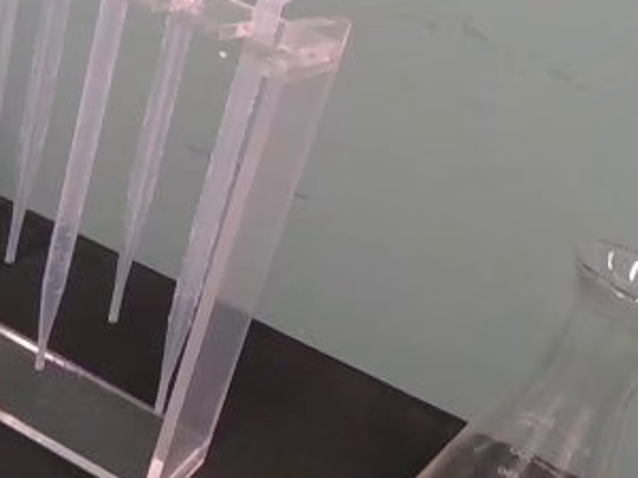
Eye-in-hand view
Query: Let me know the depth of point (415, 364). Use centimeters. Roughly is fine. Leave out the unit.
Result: 71
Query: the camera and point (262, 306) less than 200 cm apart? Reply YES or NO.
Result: YES
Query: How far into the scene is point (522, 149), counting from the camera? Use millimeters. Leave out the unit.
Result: 633
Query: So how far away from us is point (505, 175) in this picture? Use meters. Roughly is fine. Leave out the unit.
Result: 0.64
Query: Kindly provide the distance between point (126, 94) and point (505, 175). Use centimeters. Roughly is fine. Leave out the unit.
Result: 32
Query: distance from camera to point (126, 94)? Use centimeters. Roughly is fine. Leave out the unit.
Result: 70
